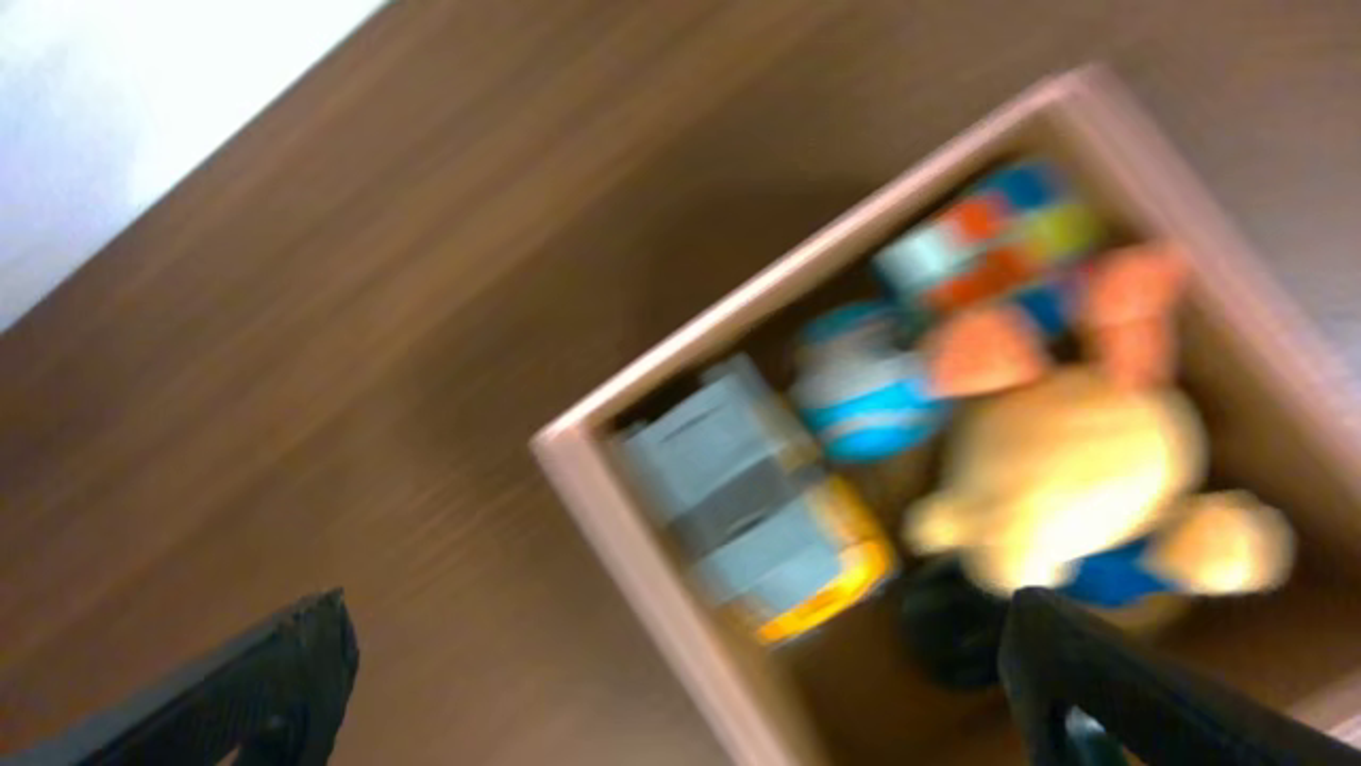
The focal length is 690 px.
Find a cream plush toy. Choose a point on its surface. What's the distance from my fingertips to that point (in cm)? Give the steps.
Where the fingertips would meet: at (676, 629), depth ≈ 9.5 cm
Cream plush toy: at (1066, 509), depth ≈ 19.6 cm
Ahead = object depth − fingertip depth = 19.6 − 9.5 = 10.1 cm
Right of the fingertips ≈ 11.0 cm
Down from the fingertips ≈ 0.2 cm
Total distance = √(ahead² + right² + down²) = √(10.1² + 11.0² + 0.2²) = 14.9 cm
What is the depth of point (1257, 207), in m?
0.277
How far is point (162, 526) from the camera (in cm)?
34.2
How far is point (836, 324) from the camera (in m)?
0.246
